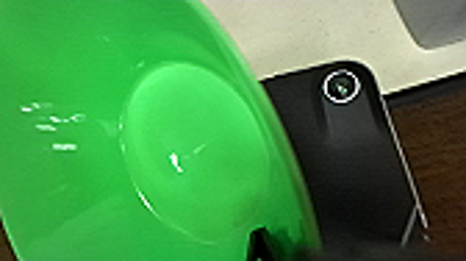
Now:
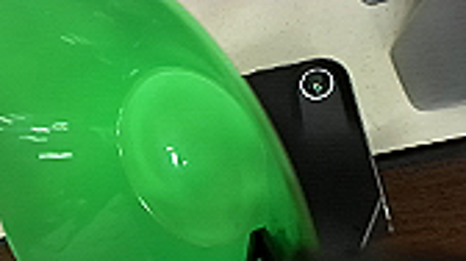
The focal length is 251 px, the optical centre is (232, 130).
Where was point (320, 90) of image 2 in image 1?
[345, 93]
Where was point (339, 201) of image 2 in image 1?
[370, 207]
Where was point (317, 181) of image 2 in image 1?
[345, 187]
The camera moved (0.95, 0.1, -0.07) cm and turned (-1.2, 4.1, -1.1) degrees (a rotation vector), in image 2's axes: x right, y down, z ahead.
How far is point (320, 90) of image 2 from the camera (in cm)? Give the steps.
Same point in image 1: (345, 93)
Lens distortion: small
Corrected for the turn = (345, 93) rotated by (1.2, -4.1, 1.1) degrees = (325, 91)
Shift in x = 325 - 320 = 5 px, too small to triangulate
Depth by eye ≈ 41.9 cm
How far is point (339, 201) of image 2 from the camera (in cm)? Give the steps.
Same point in image 1: (370, 207)
Lens distortion: small
Corrected for the turn = (370, 207) rotated by (1.2, -4.1, 1.1) degrees = (345, 201)
Shift in x = 345 - 339 = 6 px, too small to triangulate
Depth by eye ≈ 37.7 cm
